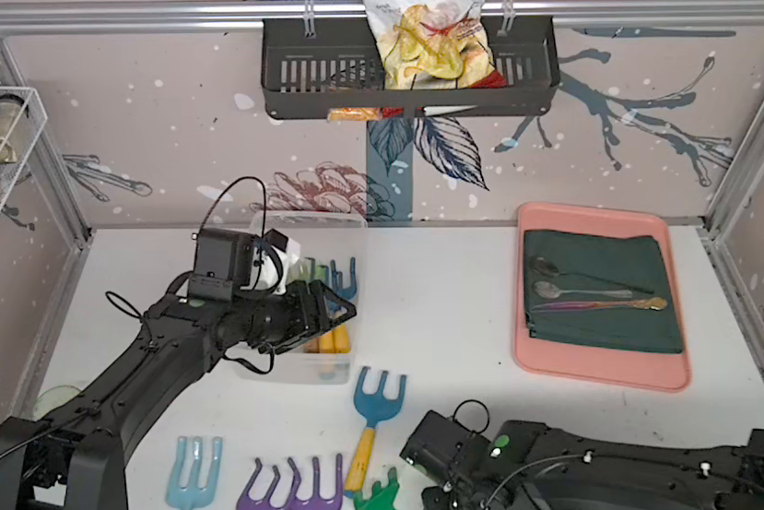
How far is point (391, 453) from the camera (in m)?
0.941
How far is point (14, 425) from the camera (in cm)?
48.1
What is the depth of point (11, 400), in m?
1.058
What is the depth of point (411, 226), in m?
1.277
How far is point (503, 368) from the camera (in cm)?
103.5
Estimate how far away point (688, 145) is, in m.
1.182
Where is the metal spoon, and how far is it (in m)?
(545, 288), 1.110 m
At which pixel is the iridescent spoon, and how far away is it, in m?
(658, 302), 1.108 m
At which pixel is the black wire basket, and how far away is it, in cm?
(306, 65), 96.2 cm
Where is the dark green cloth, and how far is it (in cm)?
(583, 290), 113.6 cm
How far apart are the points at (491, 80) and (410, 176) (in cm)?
32.3
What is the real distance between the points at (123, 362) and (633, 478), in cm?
43.1
